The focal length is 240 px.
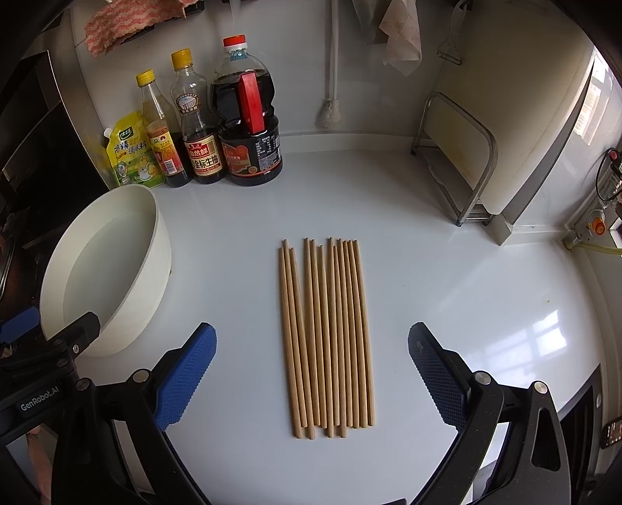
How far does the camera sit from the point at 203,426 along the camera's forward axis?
20.1 cm

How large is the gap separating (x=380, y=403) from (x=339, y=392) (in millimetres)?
47

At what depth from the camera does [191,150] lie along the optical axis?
0.34m

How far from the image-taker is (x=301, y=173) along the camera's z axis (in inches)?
16.25

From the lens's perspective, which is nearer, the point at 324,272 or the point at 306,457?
the point at 306,457

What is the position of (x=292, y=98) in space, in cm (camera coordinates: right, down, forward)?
(-3.7, -30.3, 35.9)

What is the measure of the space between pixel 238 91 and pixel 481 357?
48.5 centimetres

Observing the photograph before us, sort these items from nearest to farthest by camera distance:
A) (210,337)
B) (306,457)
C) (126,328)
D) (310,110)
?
(210,337) < (306,457) < (126,328) < (310,110)

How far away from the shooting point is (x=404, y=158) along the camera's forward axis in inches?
17.55

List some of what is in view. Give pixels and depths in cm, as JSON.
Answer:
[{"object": "wooden chopsticks", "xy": [326, 334], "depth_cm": 25.9}, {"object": "white round basin", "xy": [155, 249], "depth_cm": 24.1}, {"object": "white countertop", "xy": [446, 280], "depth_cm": 29.7}]

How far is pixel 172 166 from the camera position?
359 millimetres

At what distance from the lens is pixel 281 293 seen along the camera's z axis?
290 millimetres

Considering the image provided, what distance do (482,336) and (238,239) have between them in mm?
370

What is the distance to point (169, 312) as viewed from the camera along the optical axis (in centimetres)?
27.4

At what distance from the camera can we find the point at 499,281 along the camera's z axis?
11.56 inches

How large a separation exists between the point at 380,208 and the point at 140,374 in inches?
14.61

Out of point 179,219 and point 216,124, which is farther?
point 179,219

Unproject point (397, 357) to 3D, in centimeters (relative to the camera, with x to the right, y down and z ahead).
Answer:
(9.7, 10.5, 24.7)
